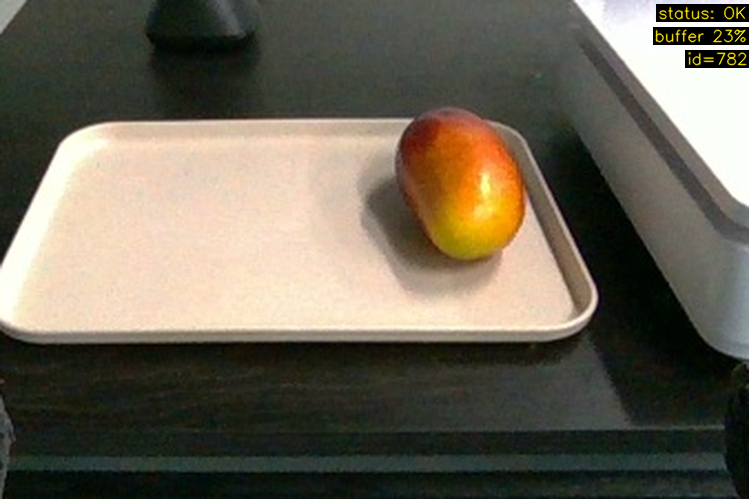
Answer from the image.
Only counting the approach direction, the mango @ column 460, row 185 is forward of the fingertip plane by 32.0 cm.
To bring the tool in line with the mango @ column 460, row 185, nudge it right.
